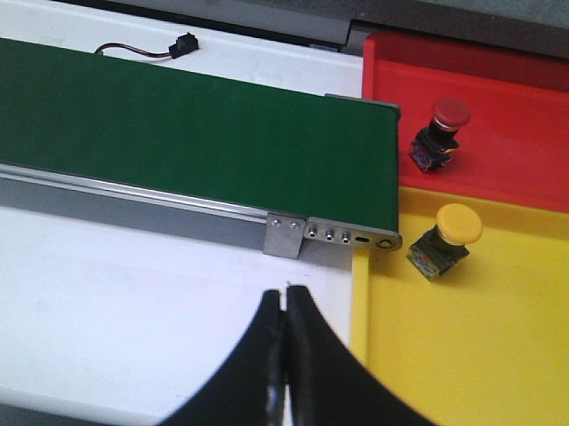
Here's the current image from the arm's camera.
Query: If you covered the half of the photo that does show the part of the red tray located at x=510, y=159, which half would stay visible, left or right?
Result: Left.
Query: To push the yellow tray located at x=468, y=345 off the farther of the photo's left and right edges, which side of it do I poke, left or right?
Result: Right.
